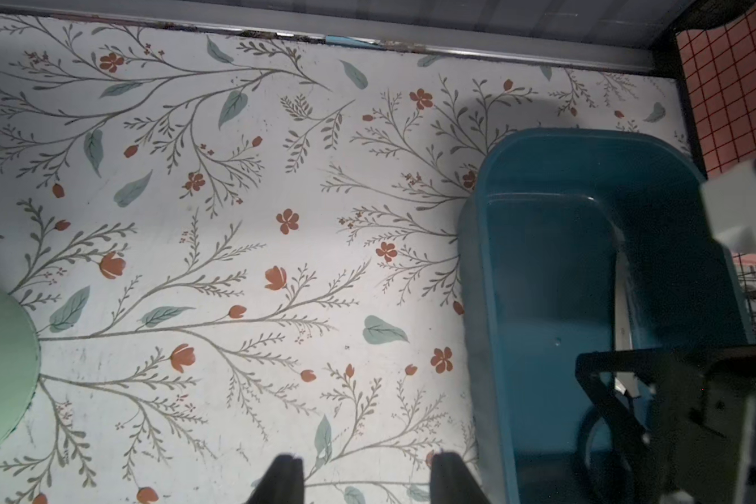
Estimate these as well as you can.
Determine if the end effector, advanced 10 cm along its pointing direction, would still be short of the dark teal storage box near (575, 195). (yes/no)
Yes
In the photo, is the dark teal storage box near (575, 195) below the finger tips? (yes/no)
No.
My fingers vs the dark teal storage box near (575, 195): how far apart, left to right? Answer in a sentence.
Measured sideways from the fingers, the position of the dark teal storage box near (575, 195) is 16.8 cm to the right.
